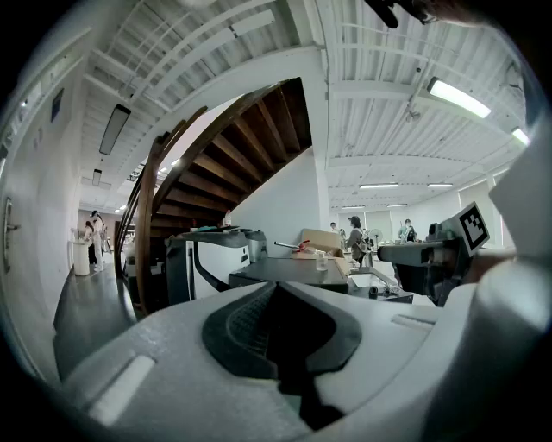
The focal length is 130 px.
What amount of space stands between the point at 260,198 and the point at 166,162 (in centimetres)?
155.6

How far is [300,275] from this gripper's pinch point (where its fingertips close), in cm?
58.7

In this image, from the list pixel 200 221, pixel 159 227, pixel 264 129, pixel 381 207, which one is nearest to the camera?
pixel 264 129

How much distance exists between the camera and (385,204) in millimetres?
4898

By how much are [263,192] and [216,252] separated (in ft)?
5.11

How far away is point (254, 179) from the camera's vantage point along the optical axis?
207.6 centimetres

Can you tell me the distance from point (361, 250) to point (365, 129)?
213.8cm

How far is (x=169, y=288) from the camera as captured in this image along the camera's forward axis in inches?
34.54

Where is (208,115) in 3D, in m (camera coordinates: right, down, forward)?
(-0.760, -1.176, 1.150)

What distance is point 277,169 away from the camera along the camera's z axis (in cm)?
215.8

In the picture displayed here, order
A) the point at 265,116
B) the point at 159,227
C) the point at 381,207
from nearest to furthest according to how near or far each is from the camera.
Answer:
the point at 265,116 < the point at 159,227 < the point at 381,207

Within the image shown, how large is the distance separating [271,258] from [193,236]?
672 mm

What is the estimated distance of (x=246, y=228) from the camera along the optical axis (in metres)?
2.27

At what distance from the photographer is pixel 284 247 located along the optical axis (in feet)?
6.90

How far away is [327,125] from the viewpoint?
4.679 feet

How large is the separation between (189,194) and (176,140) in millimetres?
715

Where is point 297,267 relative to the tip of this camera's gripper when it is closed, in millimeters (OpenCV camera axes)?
(139, 262, 700)

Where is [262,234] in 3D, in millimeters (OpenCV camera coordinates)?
(-181, 225, 1847)

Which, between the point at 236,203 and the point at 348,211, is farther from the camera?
the point at 348,211

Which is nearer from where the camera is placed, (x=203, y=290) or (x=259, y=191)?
(x=203, y=290)

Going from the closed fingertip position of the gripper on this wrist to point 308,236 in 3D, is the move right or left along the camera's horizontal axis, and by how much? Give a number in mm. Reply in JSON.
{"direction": "right", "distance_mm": 494}

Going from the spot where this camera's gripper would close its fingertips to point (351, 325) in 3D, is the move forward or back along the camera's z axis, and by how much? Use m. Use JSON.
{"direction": "back", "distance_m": 0.066}

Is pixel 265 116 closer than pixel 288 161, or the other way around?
pixel 265 116

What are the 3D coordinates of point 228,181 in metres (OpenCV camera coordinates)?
(-0.657, -0.517, 1.722)

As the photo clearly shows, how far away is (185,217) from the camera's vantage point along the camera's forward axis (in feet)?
6.26

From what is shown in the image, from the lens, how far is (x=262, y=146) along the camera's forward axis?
5.526 ft

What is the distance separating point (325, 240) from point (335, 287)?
4.697 feet
